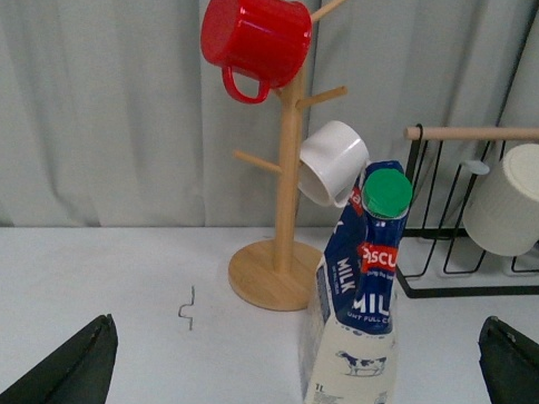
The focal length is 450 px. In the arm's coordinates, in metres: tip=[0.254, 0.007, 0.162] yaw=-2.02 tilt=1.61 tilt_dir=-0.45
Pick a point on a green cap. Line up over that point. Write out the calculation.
Green cap: at (386, 188)
Spot straight below the gripper: below the picture
Gap right in the picture ≈ 0.080 m
Gap up in the picture ≈ 0.175 m
Picture right, in the arm's axes = (cos(yaw), sin(yaw)) = (cos(-2.02), sin(-2.02)) = (-0.434, -0.901)
Picture up, in the arm's axes = (-sin(yaw), cos(yaw)) = (0.901, -0.434)
Move = gap right · picture right + gap up · picture up = 0.080 · (-0.434, -0.901) + 0.175 · (0.901, -0.434) = (0.123, -0.148) m
New position = tip + move = (0.254, 0.007) + (0.123, -0.148) = (0.377, -0.141) m
Length of the move = √(0.123² + (-0.148)²) = 0.192 m
Already lined up (within 0.02 m)? 0.192 ≥ 0.02, so no
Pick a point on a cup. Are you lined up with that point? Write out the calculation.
Cup: at (255, 35)
Spot straight below the gripper: below the picture
Gap right in the picture ≈ -0.003 m
Gap up in the picture ≈ 0.287 m
Picture right, in the arm's axes = (cos(yaw), sin(yaw)) = (cos(-2.02), sin(-2.02)) = (-0.434, -0.901)
Picture up, in the arm's axes = (-sin(yaw), cos(yaw)) = (0.901, -0.434)
Move = gap right · picture right + gap up · picture up = -0.003 · (-0.434, -0.901) + 0.287 · (0.901, -0.434) = (0.260, -0.122) m
New position = tip + move = (0.254, 0.007) + (0.260, -0.122) = (0.514, -0.115) m
Length of the move = √(0.260² + (-0.122)²) = 0.287 m
Lined up (within 0.02 m)? 0.287 ≥ 0.02, so no
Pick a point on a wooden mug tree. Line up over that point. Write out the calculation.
Wooden mug tree: at (273, 272)
Spot straight below the gripper: below the picture
Gap right in the picture ≈ 0.030 m
Gap up in the picture ≈ 0.352 m
Picture right, in the arm's axes = (cos(yaw), sin(yaw)) = (cos(-2.02), sin(-2.02)) = (-0.434, -0.901)
Picture up, in the arm's axes = (-sin(yaw), cos(yaw)) = (0.901, -0.434)
Move = gap right · picture right + gap up · picture up = 0.030 · (-0.434, -0.901) + 0.352 · (0.901, -0.434) = (0.304, -0.180) m
New position = tip + move = (0.254, 0.007) + (0.304, -0.180) = (0.558, -0.173) m
Length of the move = √(0.304² + (-0.180)²) = 0.353 m
Already lined up (within 0.02 m)? 0.353 ≥ 0.02, so no
